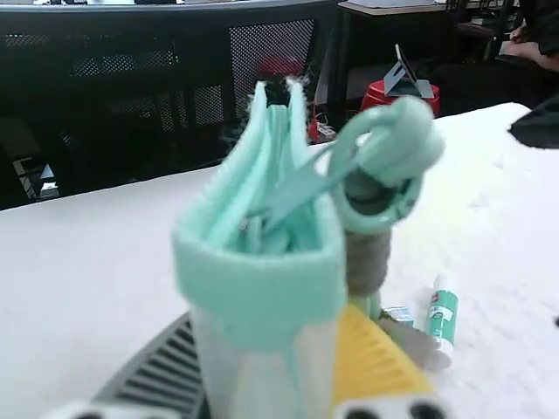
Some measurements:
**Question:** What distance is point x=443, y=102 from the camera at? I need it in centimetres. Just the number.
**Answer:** 155.9

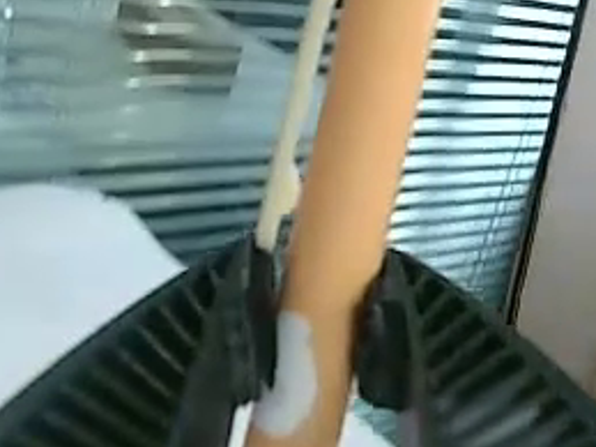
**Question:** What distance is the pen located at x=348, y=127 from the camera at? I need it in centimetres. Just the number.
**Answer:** 12.4

